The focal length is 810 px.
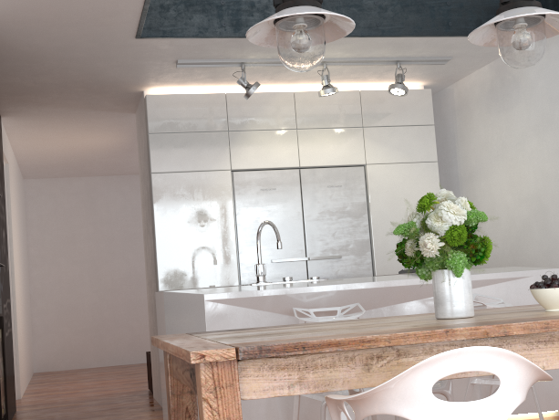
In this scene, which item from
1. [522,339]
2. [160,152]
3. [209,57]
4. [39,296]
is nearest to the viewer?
[522,339]

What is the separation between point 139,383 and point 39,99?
3.18 meters

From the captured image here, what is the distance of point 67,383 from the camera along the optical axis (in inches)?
341

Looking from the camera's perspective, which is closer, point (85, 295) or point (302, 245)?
point (302, 245)

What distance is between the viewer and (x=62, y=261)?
1041 centimetres

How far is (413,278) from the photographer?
4.70m

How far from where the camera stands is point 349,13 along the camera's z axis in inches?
214

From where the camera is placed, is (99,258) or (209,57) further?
(99,258)

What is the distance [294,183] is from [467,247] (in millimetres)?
3798

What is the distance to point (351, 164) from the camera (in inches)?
262

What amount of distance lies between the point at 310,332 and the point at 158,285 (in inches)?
148

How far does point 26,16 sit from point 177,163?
1.98 metres

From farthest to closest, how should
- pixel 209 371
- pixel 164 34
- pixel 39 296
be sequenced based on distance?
pixel 39 296 > pixel 164 34 > pixel 209 371

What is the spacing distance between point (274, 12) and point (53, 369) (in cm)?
661

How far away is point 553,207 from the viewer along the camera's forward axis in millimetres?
5731

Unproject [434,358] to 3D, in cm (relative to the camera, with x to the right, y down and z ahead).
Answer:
(36, 35, 191)

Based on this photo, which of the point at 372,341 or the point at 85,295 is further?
the point at 85,295

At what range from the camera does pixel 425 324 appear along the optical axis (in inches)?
100

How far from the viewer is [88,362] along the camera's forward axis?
34.0 feet

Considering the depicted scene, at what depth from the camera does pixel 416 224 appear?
2.77 m

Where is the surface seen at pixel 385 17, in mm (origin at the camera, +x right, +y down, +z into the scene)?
(707, -1287, 5511)

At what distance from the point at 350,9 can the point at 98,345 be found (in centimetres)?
650

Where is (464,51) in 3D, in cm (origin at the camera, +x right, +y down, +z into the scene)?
(136, -116, 607)
